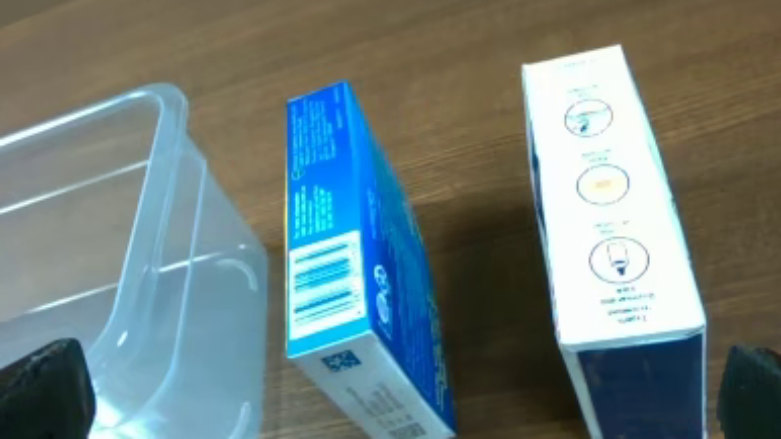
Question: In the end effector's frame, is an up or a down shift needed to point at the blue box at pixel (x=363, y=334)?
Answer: Down

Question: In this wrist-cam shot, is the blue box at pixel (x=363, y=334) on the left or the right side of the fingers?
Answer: Left

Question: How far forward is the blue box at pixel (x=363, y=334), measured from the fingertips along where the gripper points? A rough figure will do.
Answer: About 2 inches

